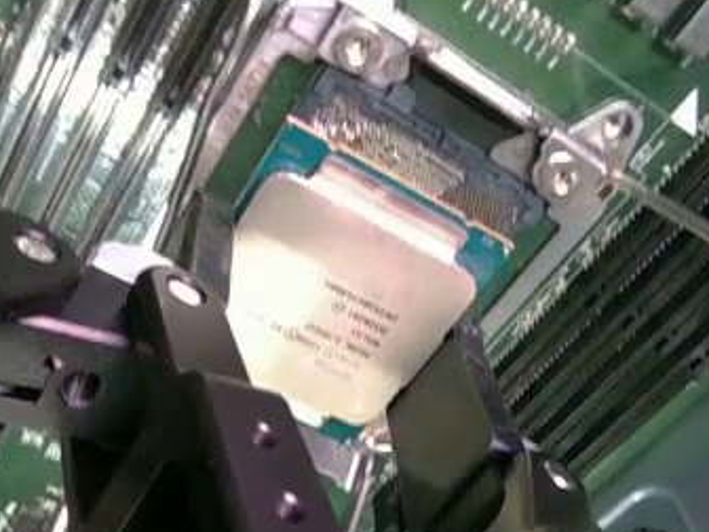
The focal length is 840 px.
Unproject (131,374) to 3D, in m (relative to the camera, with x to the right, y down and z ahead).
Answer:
(-0.028, 0.014, 0.103)

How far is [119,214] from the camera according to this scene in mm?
166

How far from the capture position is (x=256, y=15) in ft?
0.496

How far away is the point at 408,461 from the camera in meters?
0.144

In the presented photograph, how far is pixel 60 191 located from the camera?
0.162 m

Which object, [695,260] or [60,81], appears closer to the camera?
[60,81]

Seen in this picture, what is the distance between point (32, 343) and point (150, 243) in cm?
7.6

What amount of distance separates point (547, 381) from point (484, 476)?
0.070 m

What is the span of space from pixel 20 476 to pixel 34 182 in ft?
0.270

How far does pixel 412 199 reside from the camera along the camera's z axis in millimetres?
150

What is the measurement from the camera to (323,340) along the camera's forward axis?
0.487 ft

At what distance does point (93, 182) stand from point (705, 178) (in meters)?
0.118

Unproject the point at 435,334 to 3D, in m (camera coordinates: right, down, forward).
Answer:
(0.014, 0.012, 0.152)

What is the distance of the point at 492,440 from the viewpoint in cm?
12.7

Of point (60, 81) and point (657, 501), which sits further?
point (657, 501)

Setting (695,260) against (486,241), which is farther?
(695,260)

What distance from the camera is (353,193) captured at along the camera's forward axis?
0.144 meters

